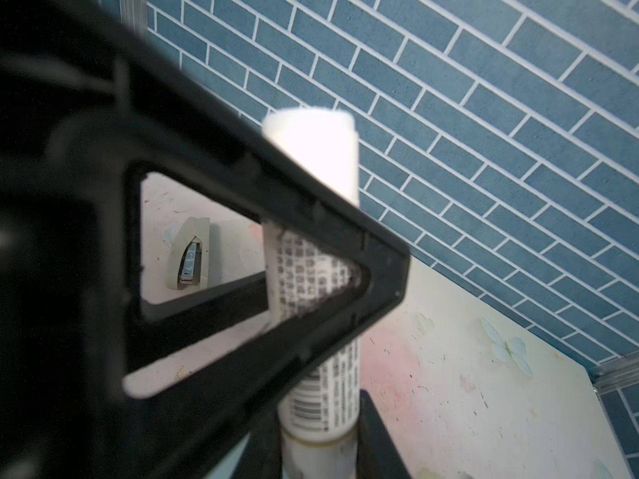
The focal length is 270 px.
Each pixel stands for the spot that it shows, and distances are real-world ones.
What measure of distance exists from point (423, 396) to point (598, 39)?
1.635ft

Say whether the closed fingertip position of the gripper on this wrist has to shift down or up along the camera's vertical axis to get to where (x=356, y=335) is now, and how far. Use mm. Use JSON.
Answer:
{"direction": "up", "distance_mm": 33}

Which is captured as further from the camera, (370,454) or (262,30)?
(262,30)

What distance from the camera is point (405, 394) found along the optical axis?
0.366m

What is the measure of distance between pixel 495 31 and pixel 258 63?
392mm

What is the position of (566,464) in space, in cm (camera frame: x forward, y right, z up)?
(39.7, 37.2, -31.7)

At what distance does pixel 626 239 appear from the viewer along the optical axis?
45.9 cm

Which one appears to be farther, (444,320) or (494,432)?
(444,320)

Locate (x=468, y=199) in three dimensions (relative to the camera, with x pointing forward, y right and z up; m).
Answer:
(0.519, 0.281, 0.069)

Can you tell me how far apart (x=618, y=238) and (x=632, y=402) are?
0.343 meters

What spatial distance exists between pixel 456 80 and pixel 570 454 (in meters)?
0.574

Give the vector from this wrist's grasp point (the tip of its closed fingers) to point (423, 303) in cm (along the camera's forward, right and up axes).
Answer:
(41.2, 19.6, -5.8)

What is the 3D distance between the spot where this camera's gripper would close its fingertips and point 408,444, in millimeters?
313

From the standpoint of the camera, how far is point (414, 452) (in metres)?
0.318

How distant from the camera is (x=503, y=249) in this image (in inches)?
21.28

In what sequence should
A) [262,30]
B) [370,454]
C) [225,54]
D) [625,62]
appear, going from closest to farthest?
[370,454]
[625,62]
[262,30]
[225,54]

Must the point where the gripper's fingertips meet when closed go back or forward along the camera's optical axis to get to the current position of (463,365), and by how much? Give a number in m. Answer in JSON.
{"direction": "forward", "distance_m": 0.352}

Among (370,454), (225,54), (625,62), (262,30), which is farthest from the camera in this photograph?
(225,54)

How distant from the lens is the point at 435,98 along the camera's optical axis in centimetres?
46.0

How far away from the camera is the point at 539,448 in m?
0.398

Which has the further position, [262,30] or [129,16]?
[129,16]

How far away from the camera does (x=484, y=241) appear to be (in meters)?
0.547

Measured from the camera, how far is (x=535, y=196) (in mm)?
476

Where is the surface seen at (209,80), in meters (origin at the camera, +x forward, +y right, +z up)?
(0.586, -0.236, 0.317)

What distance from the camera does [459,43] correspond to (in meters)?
0.416

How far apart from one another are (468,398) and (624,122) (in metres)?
0.430

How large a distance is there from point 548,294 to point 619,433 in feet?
0.934
